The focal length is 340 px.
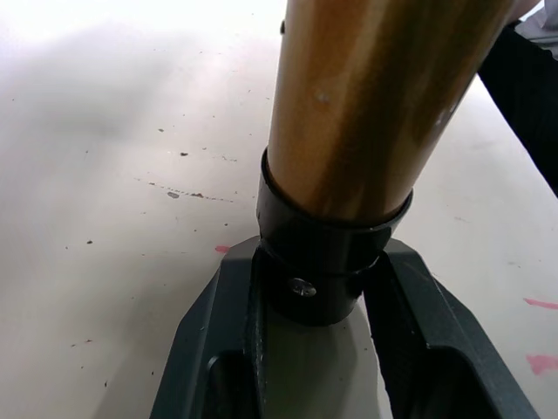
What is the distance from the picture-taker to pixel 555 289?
0.397 ft

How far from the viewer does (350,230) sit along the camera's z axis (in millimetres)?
62

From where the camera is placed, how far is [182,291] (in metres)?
0.099

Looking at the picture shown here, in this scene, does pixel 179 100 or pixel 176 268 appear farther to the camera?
pixel 179 100

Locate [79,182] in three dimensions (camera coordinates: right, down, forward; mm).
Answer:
(-73, -10, 124)

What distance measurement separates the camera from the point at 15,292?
93mm

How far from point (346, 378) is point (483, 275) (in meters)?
0.067

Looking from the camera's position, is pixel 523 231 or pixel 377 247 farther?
pixel 523 231

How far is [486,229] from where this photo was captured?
13.9cm

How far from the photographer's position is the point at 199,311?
0.218ft

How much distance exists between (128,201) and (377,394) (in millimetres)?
100

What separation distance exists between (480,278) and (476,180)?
0.210 ft

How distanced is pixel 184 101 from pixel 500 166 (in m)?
0.168

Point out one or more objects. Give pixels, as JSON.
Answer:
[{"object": "bronze barrel", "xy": [366, 105]}]

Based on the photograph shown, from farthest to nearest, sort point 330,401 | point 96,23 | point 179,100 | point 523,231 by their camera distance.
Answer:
point 96,23 > point 179,100 > point 523,231 > point 330,401

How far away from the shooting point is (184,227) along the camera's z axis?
11.6 cm

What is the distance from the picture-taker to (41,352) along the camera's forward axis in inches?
3.30

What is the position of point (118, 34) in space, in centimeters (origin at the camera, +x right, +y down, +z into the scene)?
(-10.1, -10.9, 21.1)
